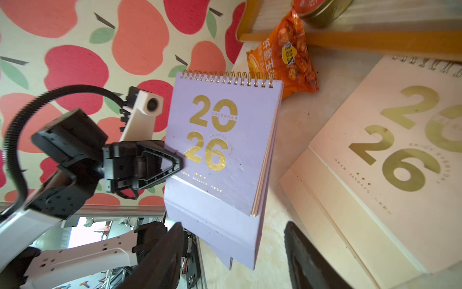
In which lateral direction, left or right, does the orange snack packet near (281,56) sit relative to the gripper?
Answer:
right
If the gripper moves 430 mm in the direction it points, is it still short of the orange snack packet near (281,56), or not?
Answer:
no
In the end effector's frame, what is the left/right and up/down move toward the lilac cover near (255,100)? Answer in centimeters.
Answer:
2.2 to the right and 5.0 up
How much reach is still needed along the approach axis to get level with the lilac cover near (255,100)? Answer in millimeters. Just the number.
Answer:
92
